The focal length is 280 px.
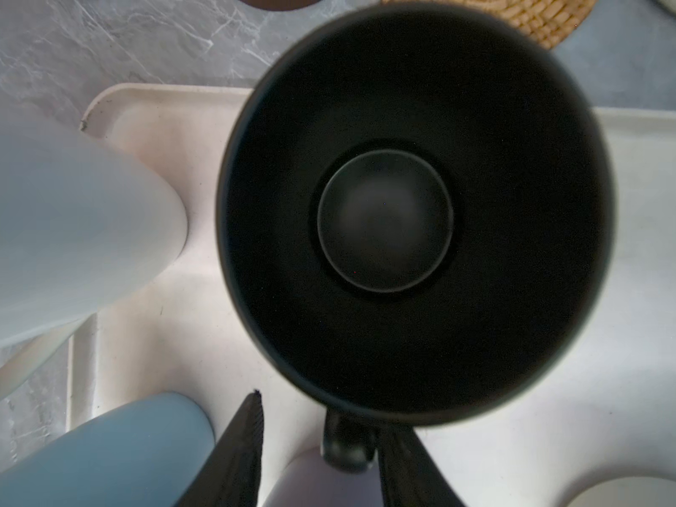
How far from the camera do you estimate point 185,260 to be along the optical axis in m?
0.171

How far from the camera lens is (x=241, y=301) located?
6.6 centimetres

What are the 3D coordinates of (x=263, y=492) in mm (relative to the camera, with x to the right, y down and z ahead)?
(-47, 137, 177)

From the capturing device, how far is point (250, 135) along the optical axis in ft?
0.213

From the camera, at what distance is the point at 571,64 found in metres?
0.140

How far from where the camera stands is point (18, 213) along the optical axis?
2.90 inches

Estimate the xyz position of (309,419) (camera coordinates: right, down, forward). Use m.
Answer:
(-0.017, 0.091, 0.169)

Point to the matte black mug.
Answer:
(383, 219)

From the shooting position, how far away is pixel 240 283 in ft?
0.221

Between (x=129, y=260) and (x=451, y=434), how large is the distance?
180 millimetres

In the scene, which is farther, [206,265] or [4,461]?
[4,461]

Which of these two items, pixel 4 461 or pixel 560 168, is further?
pixel 4 461

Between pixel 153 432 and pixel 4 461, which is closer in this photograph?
pixel 153 432

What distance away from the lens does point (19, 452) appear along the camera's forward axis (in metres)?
0.205

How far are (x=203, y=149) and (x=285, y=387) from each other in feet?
0.460

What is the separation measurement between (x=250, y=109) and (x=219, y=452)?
0.248ft

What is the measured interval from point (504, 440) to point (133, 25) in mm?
308

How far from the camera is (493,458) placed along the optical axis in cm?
15.7
